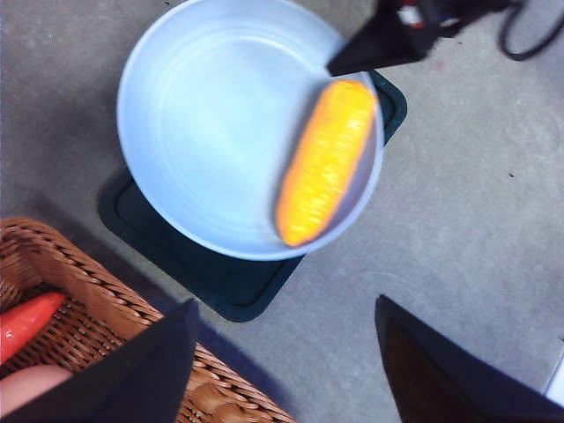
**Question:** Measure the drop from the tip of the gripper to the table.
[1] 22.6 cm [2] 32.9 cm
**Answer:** [1] 22.6 cm

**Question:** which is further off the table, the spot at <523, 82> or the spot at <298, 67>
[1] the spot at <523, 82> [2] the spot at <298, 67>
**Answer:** [2] the spot at <298, 67>

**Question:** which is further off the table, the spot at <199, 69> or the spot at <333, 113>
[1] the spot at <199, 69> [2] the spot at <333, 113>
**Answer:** [2] the spot at <333, 113>

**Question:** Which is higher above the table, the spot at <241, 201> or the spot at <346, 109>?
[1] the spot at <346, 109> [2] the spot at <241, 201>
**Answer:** [1] the spot at <346, 109>

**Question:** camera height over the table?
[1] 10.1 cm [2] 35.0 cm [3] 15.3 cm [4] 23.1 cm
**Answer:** [2] 35.0 cm

